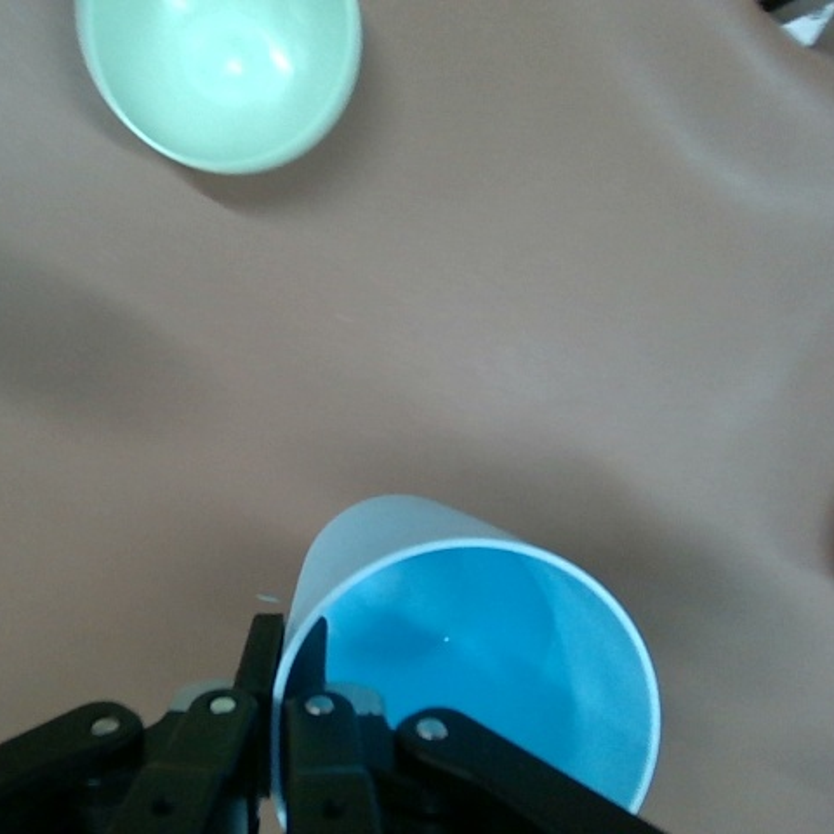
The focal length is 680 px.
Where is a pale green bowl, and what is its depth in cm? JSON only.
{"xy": [219, 73], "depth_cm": 37.3}
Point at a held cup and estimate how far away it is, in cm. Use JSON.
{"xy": [466, 668], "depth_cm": 19.6}
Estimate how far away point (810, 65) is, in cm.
42.0
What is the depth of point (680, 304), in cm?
44.6
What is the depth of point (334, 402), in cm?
43.2
